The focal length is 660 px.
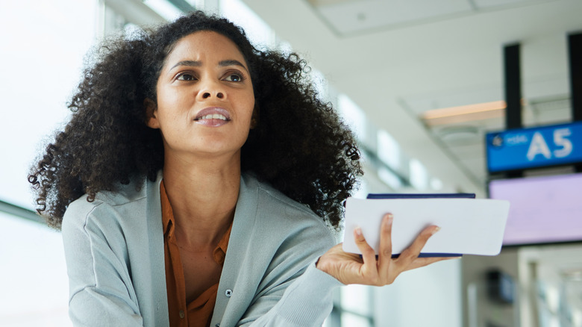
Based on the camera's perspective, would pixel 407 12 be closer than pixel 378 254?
No

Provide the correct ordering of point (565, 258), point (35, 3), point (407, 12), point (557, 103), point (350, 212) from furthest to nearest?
point (565, 258) → point (557, 103) → point (407, 12) → point (35, 3) → point (350, 212)

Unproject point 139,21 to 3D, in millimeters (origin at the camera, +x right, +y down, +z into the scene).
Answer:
(-998, -934, 4320)

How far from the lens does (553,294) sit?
25.4 ft

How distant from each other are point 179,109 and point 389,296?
9564 mm

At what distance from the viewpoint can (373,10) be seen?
5375 millimetres

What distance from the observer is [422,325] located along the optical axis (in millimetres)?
10547

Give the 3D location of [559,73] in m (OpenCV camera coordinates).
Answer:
(2.70, -0.90, 6.61)

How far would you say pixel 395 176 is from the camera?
1107 centimetres

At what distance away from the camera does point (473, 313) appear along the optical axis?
8102 mm

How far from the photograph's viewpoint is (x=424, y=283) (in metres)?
10.6

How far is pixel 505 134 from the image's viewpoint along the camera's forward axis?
5246 mm

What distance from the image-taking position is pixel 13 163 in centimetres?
322

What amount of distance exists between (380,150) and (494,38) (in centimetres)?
450

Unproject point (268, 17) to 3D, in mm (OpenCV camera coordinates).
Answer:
(-191, -1226, 5523)

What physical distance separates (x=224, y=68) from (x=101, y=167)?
0.46m

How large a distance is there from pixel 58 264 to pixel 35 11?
4.42 ft

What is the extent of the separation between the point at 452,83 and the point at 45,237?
4878 millimetres

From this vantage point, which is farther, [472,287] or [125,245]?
[472,287]

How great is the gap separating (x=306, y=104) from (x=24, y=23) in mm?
1898

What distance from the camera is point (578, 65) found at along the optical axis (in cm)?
528

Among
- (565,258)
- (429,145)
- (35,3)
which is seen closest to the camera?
(35,3)

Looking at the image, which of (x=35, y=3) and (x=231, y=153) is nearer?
(x=231, y=153)
